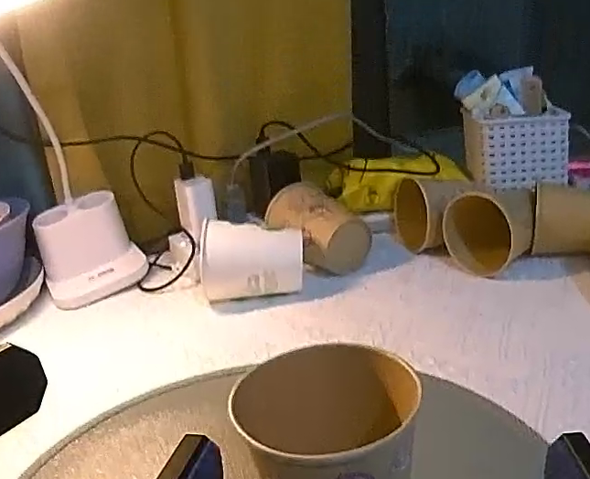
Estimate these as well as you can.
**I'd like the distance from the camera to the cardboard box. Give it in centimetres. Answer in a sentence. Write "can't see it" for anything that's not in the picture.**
can't see it

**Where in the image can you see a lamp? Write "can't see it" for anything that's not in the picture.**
(x=88, y=250)

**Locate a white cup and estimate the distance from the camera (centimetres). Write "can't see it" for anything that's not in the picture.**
(x=249, y=260), 45.7 cm

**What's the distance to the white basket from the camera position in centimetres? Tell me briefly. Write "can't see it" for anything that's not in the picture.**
About 53.1 cm from the camera.

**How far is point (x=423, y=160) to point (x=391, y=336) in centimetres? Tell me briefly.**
approx 24.4 cm

